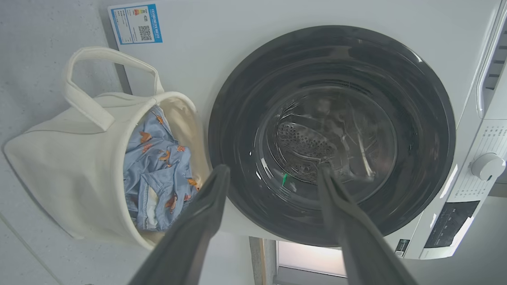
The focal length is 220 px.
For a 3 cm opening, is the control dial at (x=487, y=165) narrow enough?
no
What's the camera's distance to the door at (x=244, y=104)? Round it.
approx. 43 cm
